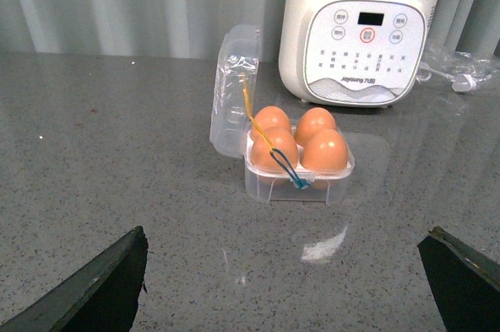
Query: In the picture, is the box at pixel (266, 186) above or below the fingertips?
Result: above
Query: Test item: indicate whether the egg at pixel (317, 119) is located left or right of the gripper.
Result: right
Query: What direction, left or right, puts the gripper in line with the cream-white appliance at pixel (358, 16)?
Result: right
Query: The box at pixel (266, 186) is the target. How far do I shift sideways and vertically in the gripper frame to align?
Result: 0.3cm right and 9.5cm down
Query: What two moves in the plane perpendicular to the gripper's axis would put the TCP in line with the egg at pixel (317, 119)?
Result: 5.4cm right and 5.5cm down
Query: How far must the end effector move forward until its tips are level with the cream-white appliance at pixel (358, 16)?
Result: 37.5cm
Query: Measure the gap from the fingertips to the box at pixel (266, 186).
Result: 20.0cm
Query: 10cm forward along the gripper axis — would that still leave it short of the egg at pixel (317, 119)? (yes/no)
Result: yes
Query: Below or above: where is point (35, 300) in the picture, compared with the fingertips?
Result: below
